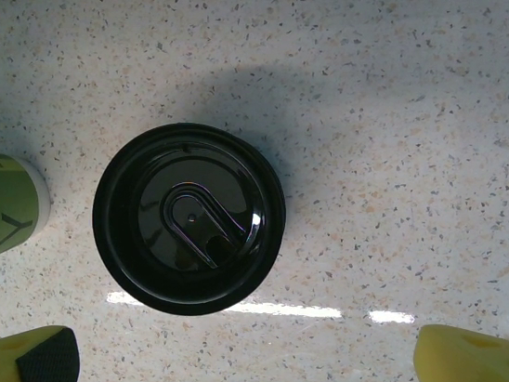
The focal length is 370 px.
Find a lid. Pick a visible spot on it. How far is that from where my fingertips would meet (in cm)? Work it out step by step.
Where the fingertips would meet: at (243, 343), depth ~ 9.3 cm
Lid: at (188, 213), depth ~ 18.5 cm
Ahead = object depth - fingertip depth = 18.5 - 9.3 = 9.2 cm
Right of the fingertips ~ -2.7 cm
Down from the fingertips ~ -3.2 cm
Distance = sqrt(ahead**2 + right**2 + down**2) = sqrt(9.2**2 + (-2.7)**2 + (-3.2)**2) = 10.1 cm
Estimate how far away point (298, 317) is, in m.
0.224
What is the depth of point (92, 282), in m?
0.256
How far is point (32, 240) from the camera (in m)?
0.263
